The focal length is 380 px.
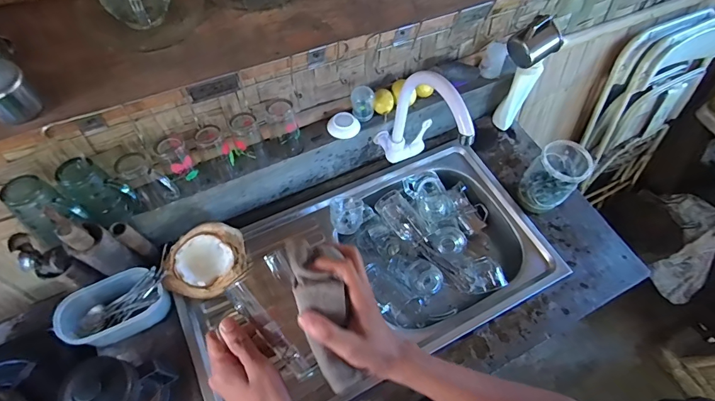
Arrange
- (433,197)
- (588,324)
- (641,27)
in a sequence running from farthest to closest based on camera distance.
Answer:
(588,324) → (641,27) → (433,197)

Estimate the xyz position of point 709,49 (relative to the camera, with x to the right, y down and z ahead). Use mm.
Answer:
(1182, -505, 1311)

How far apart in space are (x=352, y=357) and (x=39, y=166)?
60.6 centimetres

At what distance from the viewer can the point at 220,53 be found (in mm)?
462

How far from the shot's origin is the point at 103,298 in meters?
0.696

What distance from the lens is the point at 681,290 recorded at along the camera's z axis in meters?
1.681

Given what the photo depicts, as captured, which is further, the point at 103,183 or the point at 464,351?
the point at 464,351

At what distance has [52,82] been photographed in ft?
1.321

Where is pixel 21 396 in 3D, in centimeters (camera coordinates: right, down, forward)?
(-57.2, 33.4, 62.8)

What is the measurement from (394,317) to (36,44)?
26.28 inches

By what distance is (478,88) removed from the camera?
921mm

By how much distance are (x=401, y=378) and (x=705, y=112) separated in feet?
5.730

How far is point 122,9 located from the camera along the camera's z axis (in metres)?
0.428

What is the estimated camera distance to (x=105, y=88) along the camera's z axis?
41.3cm

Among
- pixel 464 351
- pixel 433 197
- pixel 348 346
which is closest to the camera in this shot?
pixel 348 346

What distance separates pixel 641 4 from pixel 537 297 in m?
0.960

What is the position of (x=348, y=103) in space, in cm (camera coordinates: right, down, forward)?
(-2.1, -21.4, 84.1)

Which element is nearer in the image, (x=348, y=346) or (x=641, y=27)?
(x=348, y=346)

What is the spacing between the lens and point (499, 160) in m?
0.954

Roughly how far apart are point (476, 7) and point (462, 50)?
1.208ft

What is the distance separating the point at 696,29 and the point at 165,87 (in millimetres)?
1522

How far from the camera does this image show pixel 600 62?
1.201 meters

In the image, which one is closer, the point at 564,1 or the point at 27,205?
the point at 27,205
